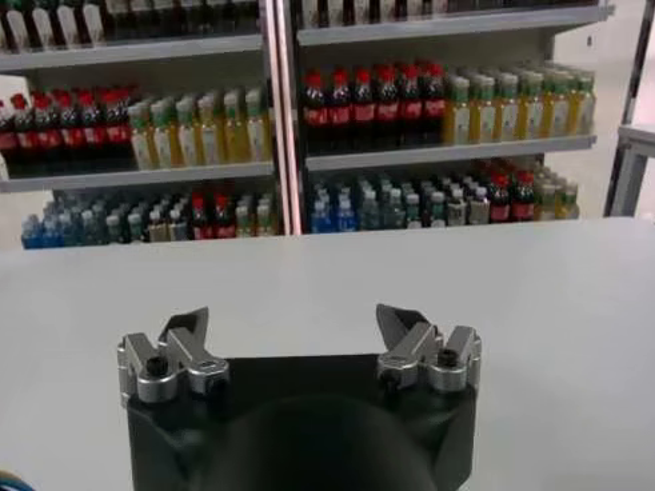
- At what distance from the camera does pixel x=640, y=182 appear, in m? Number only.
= 1.27
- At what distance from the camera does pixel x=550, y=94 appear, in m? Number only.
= 1.39
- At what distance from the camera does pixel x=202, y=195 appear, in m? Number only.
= 1.49
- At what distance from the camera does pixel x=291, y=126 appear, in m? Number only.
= 1.25
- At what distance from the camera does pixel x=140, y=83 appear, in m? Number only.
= 1.56
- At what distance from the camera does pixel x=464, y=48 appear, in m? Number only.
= 1.61
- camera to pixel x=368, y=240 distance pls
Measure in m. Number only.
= 0.59
